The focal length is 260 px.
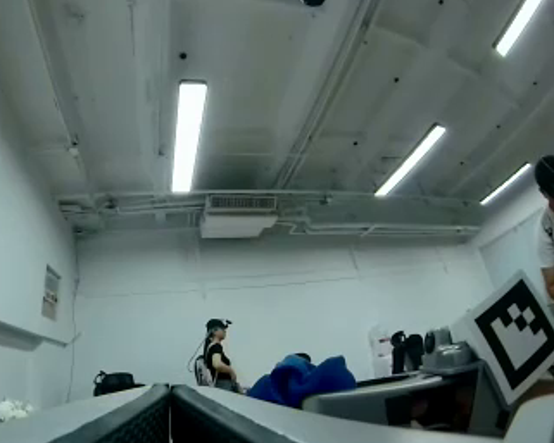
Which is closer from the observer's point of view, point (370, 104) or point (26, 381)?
point (26, 381)

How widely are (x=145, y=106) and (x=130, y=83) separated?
26.8 centimetres

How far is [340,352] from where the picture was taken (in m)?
3.659

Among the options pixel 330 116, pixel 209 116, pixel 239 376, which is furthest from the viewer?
pixel 330 116

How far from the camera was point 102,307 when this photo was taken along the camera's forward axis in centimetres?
258.1

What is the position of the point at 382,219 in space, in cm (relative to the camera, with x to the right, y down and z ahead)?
(188.9, -5.3, 496.1)

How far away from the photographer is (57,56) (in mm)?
1353

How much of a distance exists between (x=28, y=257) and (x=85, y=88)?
159.1cm

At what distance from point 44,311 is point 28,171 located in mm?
1381

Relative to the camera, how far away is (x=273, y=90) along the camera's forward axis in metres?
2.659

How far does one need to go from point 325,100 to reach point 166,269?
2757mm

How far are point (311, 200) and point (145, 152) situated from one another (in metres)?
2.460

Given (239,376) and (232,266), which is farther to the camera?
(232,266)

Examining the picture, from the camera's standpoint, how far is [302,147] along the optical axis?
10.637ft

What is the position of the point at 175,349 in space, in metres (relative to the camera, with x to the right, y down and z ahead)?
(-1.140, 1.556, 2.740)

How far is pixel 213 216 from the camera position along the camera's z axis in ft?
10.313

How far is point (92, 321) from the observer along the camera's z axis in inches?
95.98

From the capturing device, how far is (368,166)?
4473mm

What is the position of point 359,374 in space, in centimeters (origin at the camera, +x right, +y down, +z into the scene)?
(133.5, 212.9, 360.1)

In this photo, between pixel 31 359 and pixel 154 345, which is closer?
pixel 31 359

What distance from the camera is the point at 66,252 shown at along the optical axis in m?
2.395

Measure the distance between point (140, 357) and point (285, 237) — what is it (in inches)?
110.02

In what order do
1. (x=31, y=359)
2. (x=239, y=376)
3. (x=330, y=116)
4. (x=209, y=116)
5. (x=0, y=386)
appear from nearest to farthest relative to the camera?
(x=0, y=386) → (x=31, y=359) → (x=209, y=116) → (x=239, y=376) → (x=330, y=116)
